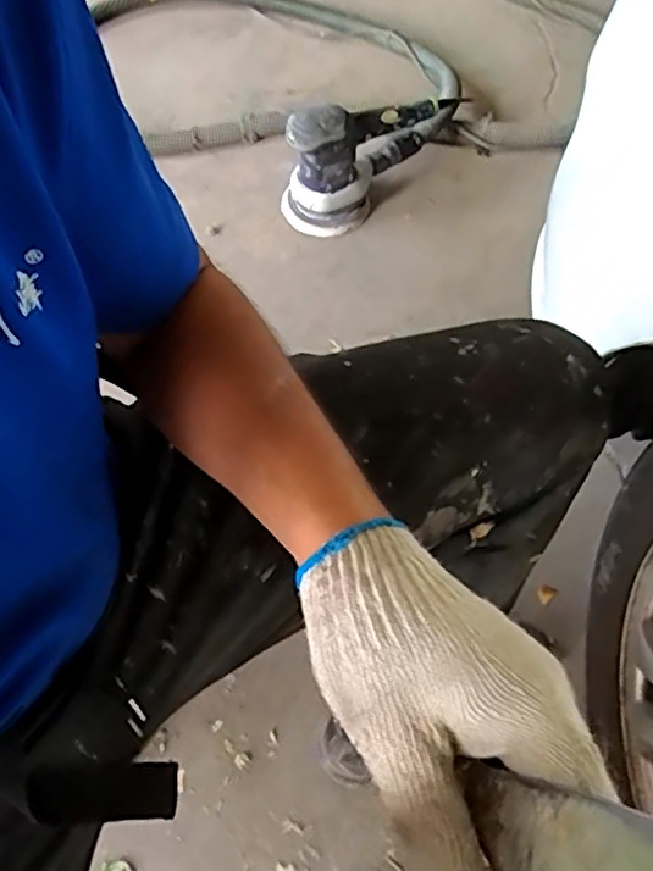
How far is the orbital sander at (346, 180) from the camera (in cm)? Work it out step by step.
Opposite edges: (293, 112), (454, 112)
True size ≈ 25.8 cm
Apparent size = 454 − 293 = 161 px
Focal length ≈ 700 px
Distance from the camera = focal length × true size / apparent size = 700 × 25.8 / 161 = 112.2 cm
